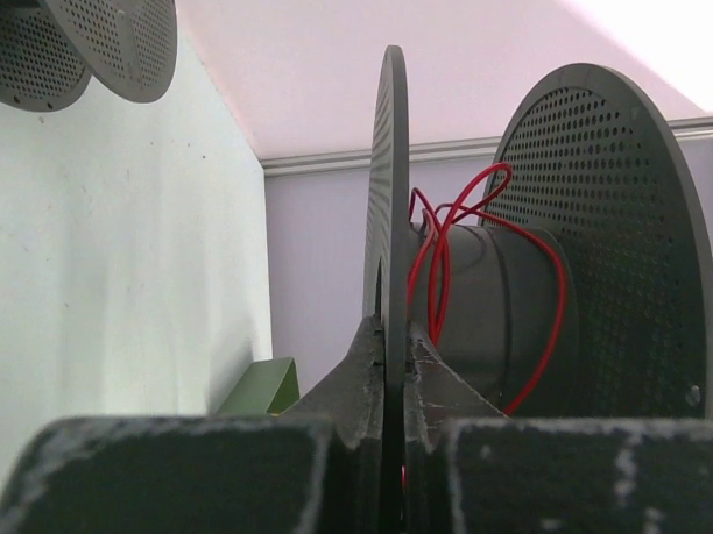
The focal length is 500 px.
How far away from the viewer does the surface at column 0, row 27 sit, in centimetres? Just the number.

30.2

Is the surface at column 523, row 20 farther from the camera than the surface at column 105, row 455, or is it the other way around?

surface at column 523, row 20

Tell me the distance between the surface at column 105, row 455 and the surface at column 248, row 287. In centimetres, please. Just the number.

74.6

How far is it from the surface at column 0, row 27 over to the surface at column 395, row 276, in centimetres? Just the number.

32.1

